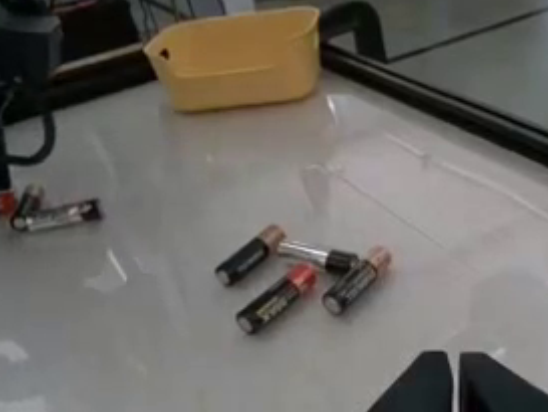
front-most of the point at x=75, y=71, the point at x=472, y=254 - The point at x=472, y=254.
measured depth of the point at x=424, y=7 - 4.103 m.
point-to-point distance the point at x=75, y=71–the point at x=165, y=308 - 0.481 m.
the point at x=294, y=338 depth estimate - 0.327 m.
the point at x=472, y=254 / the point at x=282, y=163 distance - 0.196 m.
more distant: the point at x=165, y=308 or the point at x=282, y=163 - The point at x=282, y=163.
